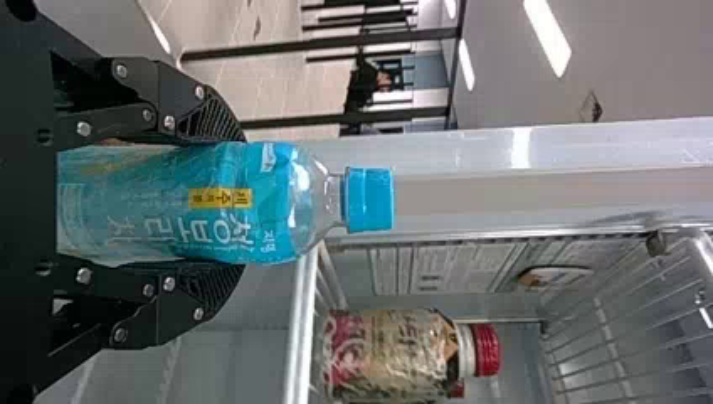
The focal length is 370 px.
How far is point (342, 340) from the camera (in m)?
0.256
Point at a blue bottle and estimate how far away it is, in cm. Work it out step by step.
Pixel: (231, 202)
Edges: (224, 143), (225, 261)
Apparent size = √((225 − 224)² + (261 − 143)²) = 118 px
Actual size ≈ 4.9 cm
Distance = focal length × actual size ÷ apparent size = 370 × 4.9 ÷ 118 = 15.4 cm
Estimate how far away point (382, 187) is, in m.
0.160
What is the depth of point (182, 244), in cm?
15.0
